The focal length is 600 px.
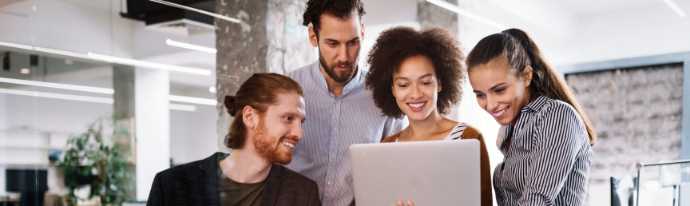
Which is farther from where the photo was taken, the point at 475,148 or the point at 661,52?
the point at 661,52

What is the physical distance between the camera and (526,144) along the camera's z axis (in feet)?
7.03

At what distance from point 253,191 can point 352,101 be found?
634mm

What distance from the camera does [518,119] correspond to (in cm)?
221

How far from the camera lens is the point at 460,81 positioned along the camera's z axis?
2.61 meters

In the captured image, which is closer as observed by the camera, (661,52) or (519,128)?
(519,128)

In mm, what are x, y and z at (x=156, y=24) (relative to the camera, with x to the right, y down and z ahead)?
(-1086, -454, 3441)

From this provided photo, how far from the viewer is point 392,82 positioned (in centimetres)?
253

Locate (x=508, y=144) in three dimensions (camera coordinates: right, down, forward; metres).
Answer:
(0.66, 0.17, 2.40)

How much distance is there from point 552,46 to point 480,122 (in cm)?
183

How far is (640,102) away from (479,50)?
482 centimetres

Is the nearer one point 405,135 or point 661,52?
point 405,135

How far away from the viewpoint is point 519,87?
2.23 metres

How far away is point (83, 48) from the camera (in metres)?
3.17

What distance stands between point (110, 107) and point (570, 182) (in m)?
2.36

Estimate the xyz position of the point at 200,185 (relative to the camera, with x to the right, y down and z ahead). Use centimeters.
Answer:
(-58, 33, 238)

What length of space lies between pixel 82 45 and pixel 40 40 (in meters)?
0.24

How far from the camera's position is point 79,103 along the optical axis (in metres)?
3.19

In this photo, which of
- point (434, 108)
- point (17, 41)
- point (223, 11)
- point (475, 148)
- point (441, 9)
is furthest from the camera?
point (441, 9)

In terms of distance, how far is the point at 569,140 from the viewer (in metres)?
2.02

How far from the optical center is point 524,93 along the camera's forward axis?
2266mm

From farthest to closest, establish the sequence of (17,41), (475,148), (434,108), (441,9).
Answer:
(441,9) > (17,41) > (434,108) > (475,148)

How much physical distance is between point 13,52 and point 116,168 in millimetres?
864
